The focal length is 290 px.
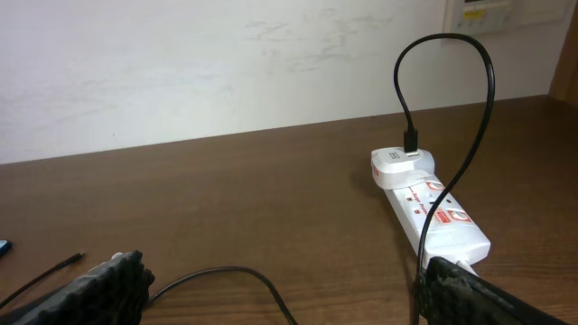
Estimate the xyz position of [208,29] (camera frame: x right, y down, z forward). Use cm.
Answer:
(-14.0, -23.7, 52.3)

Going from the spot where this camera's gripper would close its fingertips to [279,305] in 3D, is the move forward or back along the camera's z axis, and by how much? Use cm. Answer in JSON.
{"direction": "forward", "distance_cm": 17.2}

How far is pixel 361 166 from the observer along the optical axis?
45.7 cm

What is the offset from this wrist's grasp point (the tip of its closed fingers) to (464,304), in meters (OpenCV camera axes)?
(0.045, 0.001, -0.022)

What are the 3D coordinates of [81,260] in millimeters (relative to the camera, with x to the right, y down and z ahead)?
(-247, 120, 351)

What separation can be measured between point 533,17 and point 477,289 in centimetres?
67.5

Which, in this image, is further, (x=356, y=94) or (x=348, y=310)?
(x=356, y=94)

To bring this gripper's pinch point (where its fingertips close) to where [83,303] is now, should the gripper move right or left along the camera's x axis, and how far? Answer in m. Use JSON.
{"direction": "left", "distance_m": 0.047}

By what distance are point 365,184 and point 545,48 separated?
1.582 feet

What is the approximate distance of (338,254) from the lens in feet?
1.024

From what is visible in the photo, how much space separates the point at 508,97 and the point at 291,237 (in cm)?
57.3

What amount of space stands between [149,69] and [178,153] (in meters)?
0.166

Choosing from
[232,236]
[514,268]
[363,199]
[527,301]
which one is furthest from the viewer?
[363,199]

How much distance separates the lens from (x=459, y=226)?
0.292m

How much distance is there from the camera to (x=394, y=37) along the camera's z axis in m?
0.540

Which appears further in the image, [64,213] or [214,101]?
[214,101]

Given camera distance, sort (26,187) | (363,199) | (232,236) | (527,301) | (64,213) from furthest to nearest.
1. (26,187)
2. (64,213)
3. (363,199)
4. (232,236)
5. (527,301)

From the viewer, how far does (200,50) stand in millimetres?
540

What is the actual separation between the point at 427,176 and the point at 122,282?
0.349 m

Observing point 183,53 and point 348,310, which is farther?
point 183,53

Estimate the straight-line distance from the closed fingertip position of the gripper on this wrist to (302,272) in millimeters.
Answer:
218

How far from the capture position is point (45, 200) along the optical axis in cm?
48.3

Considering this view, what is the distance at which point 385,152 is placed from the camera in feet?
1.208

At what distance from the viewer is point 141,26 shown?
517 mm

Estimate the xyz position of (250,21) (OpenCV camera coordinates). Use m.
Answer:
(-0.063, -0.249, 0.518)

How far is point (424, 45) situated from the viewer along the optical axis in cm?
54.8

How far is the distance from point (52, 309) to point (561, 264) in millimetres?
372
